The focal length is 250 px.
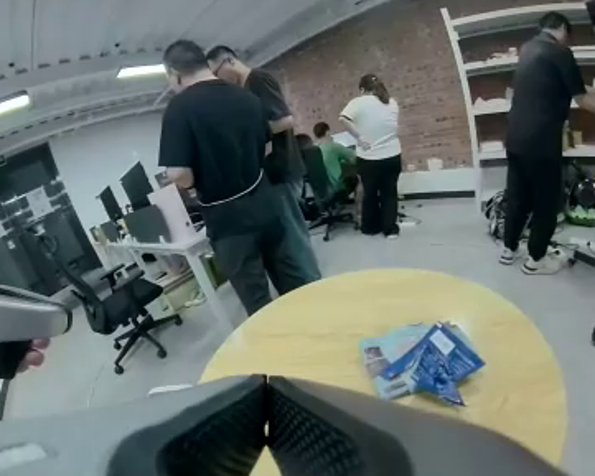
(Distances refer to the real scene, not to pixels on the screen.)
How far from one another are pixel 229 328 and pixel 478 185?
2667 millimetres

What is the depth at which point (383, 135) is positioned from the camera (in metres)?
2.095

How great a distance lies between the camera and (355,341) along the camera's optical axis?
422mm

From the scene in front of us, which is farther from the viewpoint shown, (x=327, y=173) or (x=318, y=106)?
(x=318, y=106)

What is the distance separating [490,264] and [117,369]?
2.787 meters

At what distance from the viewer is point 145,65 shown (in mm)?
2203

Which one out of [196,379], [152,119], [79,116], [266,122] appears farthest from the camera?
[152,119]

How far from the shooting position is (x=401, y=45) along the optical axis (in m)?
2.572

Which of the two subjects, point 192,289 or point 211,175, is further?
point 192,289

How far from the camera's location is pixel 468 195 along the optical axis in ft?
9.302

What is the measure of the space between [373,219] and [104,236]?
9.976 feet

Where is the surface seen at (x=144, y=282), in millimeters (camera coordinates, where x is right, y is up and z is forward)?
(-1215, -348, 1740)

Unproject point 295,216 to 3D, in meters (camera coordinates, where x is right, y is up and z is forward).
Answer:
(-0.009, 0.134, 1.557)

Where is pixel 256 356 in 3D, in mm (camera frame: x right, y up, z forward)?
(-76, -230, 447)

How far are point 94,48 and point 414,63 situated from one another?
142.28 inches

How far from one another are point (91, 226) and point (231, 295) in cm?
317.4

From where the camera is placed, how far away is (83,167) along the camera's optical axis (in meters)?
3.208

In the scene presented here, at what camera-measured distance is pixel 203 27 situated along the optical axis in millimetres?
2463

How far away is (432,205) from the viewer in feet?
9.559

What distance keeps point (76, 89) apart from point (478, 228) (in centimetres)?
491.1

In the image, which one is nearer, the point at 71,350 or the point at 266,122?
the point at 266,122

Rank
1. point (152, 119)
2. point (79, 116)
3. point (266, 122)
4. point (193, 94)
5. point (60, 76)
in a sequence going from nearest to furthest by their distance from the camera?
point (193, 94)
point (266, 122)
point (60, 76)
point (79, 116)
point (152, 119)

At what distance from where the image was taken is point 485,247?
70.02 inches
